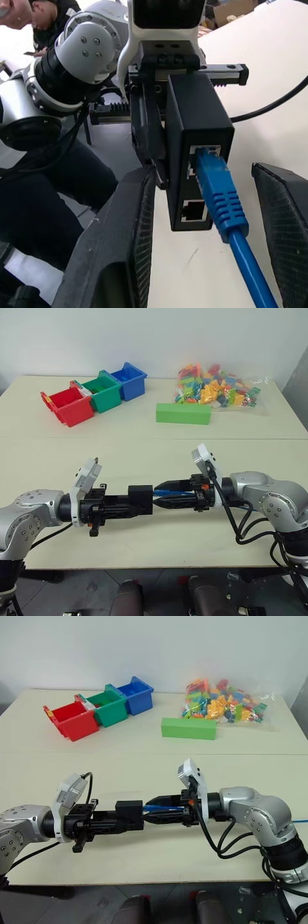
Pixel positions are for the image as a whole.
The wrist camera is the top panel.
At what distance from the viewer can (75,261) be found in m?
0.062

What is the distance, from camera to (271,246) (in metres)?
0.081

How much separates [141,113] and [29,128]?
0.642 ft

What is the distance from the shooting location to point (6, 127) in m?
0.305

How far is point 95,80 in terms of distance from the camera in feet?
0.934

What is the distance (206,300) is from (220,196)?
5.49 inches

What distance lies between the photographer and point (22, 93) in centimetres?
30.5

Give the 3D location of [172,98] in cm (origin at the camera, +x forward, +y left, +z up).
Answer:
(12.7, -0.8, 2.4)

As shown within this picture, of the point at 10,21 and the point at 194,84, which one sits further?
the point at 10,21

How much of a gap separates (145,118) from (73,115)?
0.772 feet

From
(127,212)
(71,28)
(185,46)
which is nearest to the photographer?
(127,212)

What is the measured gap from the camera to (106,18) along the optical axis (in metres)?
0.240

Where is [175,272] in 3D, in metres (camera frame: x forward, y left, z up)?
(0.230, -0.018, -0.094)

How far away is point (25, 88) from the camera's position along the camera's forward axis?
12.10 inches

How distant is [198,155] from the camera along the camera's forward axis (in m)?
0.114

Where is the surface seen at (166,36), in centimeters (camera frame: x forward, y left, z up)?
(17.0, -0.8, 7.0)

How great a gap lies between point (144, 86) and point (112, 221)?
0.108 m

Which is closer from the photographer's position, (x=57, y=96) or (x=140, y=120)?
(x=140, y=120)

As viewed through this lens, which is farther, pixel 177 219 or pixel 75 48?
pixel 75 48

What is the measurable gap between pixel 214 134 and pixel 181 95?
27mm

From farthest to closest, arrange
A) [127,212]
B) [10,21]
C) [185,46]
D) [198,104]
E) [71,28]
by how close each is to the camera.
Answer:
[10,21], [71,28], [185,46], [198,104], [127,212]

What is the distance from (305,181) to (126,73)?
14.3 centimetres

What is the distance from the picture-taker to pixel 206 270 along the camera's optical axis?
0.218m
